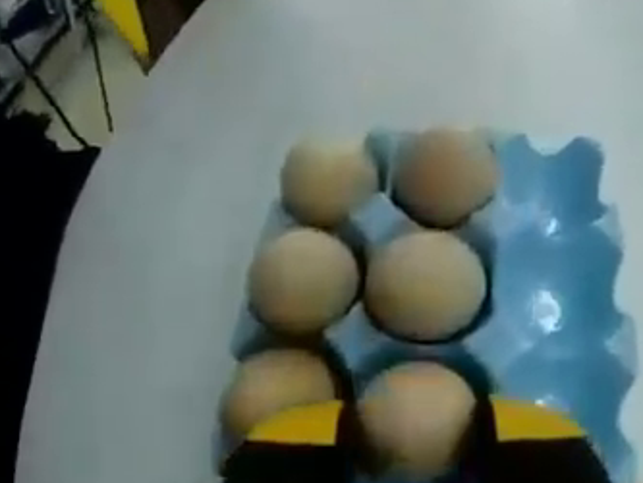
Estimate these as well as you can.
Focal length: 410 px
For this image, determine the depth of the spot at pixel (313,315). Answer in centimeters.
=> Roughly 13.6 cm
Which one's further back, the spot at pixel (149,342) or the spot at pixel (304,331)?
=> The spot at pixel (149,342)
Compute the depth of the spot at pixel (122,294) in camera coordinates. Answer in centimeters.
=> Roughly 23.8 cm
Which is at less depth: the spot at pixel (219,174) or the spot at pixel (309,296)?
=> The spot at pixel (309,296)
